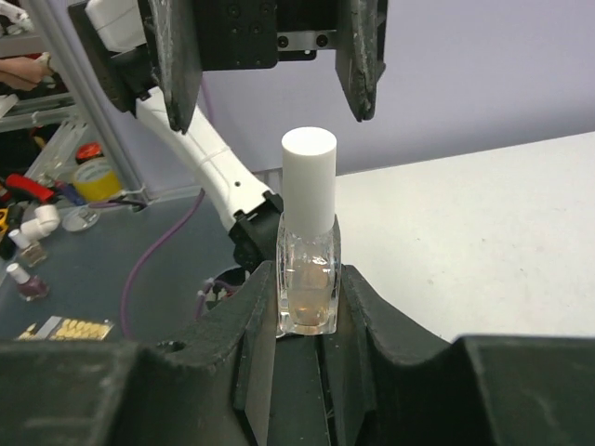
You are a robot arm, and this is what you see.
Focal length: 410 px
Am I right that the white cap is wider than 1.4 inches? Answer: nope
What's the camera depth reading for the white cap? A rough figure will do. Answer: 4 inches
